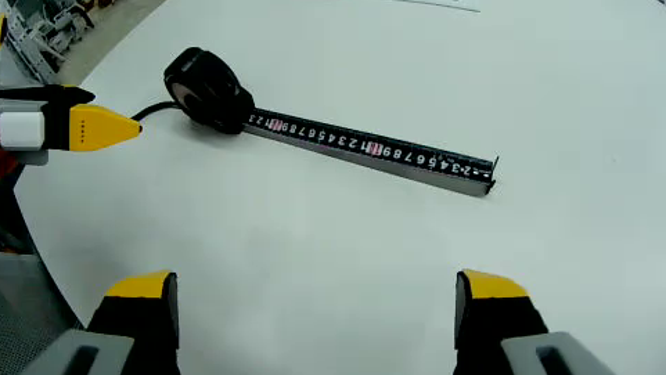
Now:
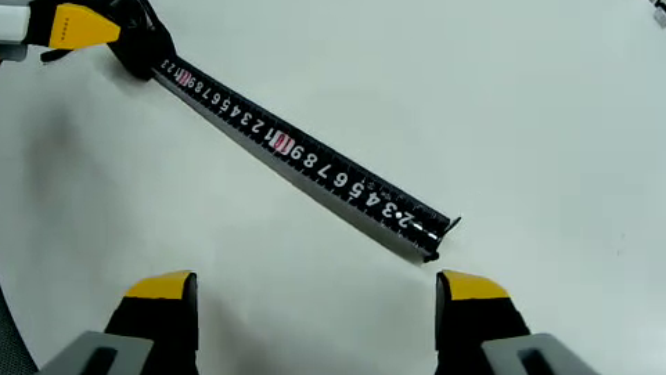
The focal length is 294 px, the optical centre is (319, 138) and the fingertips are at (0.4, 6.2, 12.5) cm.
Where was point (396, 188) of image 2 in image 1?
[455, 154]
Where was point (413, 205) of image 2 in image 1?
[468, 160]
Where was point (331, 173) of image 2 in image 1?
[412, 157]
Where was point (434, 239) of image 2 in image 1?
[488, 177]
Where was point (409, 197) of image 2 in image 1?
[465, 157]
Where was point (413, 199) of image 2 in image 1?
[468, 157]
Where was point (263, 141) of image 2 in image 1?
[361, 151]
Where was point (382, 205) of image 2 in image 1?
[451, 166]
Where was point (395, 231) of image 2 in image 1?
[462, 177]
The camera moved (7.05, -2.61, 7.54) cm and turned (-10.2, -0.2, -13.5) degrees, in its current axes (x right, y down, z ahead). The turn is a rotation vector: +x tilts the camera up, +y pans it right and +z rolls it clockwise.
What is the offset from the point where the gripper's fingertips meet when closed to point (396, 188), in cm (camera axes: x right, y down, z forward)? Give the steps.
Same point in image 1: (455, 154)
Lens distortion: too large to triangulate
Depth by eye ≈ 14.5 cm
Right of the camera ≈ 3.9 cm
Down from the camera ≈ 2.6 cm
Offset = (right, down, depth) - fingertips = (3.9, 2.6, 14.5) - (0.4, 6.2, 12.5) = (3.5, -3.6, 2.0) cm
Between the fingers? no
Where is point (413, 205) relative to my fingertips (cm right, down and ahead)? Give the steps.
Same point in image 1: (468, 160)
Lens distortion: too large to triangulate
Depth by eye ≈ 14.1 cm
Right of the camera ≈ 4.8 cm
Down from the camera ≈ 3.4 cm
Offset = (right, down, depth) - fingertips = (4.8, 3.4, 14.1) - (0.4, 6.2, 12.5) = (4.4, -2.8, 1.6) cm
Between the fingers? no
